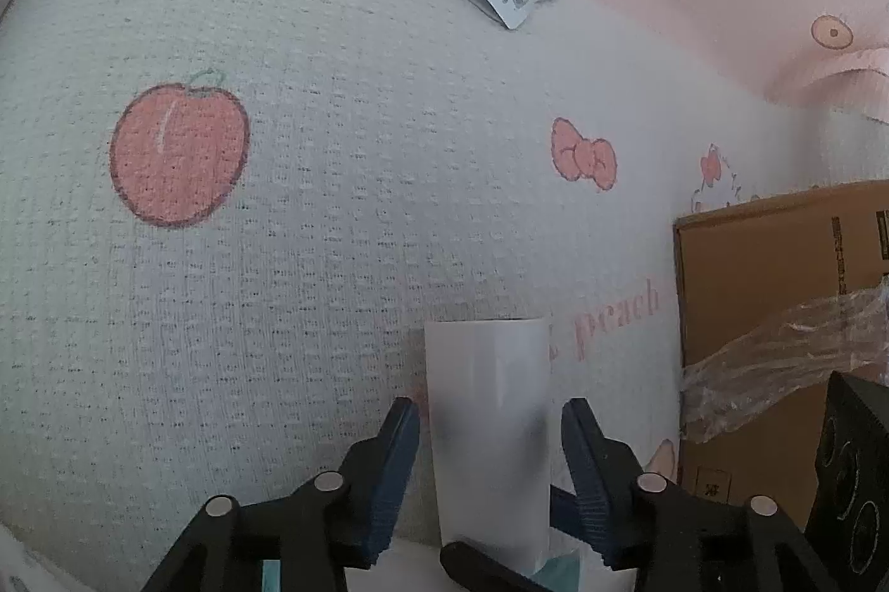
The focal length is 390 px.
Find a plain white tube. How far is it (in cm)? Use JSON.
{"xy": [488, 372], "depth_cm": 11.1}
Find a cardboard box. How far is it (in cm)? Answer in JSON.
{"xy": [748, 263], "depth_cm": 21.1}
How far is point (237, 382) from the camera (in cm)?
10.7
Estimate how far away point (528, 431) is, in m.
0.115
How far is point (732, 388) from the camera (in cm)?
22.1
